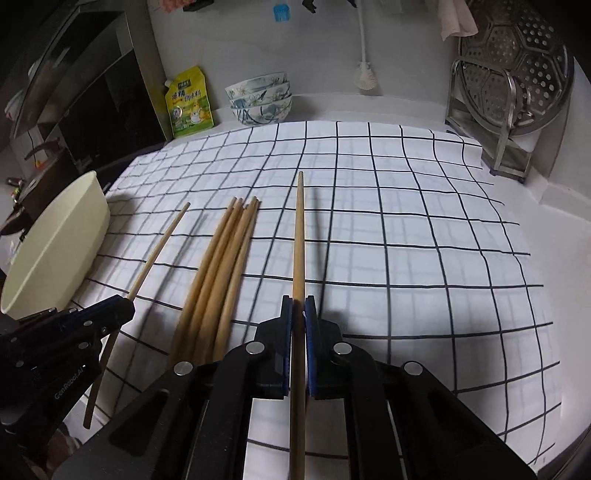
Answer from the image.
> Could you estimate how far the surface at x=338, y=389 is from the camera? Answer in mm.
64 mm.
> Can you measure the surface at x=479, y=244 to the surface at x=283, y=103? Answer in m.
0.358 m.
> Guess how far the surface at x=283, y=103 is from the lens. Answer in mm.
332 mm.
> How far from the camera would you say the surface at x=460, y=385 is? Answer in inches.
3.8 in.
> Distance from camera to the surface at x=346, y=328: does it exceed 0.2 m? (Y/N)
N.
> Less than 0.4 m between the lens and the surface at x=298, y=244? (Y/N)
Y.
